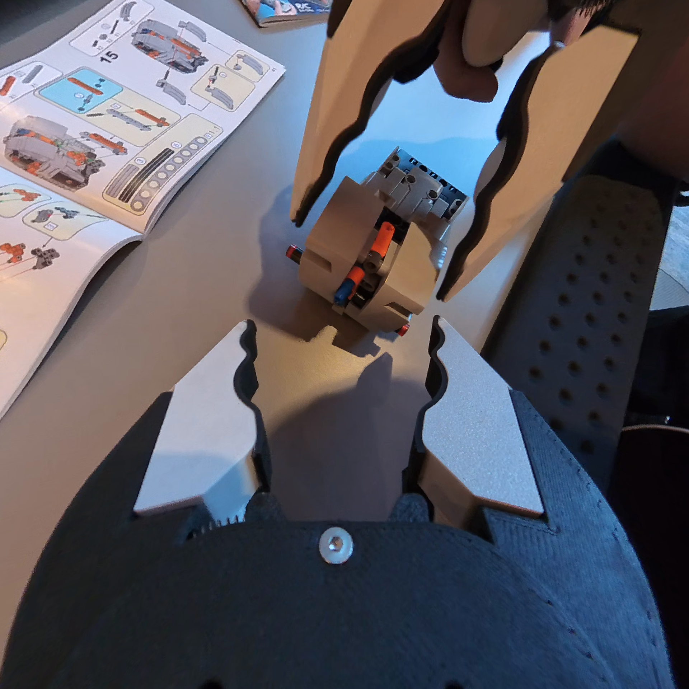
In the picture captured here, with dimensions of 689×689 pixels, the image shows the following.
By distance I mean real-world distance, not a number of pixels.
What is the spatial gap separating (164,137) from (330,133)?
0.141 metres

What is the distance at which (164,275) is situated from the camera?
16.9cm

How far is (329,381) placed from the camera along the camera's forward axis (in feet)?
0.569

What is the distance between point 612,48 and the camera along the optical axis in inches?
3.60

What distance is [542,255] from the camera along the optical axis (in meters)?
0.219

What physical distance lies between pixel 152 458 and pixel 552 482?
0.092 m

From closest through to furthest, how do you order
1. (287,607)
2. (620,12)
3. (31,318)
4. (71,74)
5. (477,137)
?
(287,607) → (620,12) → (31,318) → (71,74) → (477,137)

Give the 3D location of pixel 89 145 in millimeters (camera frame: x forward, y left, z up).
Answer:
(171, 151, 118)

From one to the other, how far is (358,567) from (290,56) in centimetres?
33.7

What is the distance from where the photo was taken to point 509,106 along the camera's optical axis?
11.3 centimetres

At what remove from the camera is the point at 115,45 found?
202 mm

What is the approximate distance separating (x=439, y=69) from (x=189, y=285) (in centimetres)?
17.3

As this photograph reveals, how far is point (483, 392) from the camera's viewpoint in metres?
0.088

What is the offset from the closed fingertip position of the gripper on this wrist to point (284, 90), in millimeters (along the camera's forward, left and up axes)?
(74, 47, 185)

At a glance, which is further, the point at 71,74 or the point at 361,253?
the point at 71,74

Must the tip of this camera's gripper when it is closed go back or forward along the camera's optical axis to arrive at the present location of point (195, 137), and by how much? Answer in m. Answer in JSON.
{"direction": "forward", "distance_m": 0.040}

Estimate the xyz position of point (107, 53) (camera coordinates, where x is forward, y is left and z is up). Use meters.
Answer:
(0.199, 0.163, 0.200)

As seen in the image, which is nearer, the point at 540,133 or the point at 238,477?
the point at 238,477

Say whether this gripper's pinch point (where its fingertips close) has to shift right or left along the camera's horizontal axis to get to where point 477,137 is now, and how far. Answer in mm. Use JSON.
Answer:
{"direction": "right", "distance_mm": 122}

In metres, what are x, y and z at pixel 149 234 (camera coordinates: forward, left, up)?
(0.174, 0.117, 0.066)

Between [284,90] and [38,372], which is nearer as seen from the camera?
[38,372]

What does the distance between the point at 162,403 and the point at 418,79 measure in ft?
1.116

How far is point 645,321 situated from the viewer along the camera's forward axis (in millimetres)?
215

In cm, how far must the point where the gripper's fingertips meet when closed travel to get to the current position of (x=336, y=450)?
7.5

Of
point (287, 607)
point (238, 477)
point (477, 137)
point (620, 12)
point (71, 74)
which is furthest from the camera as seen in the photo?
point (477, 137)

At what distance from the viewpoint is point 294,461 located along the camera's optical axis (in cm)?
15.7

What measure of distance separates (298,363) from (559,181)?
5.72 inches
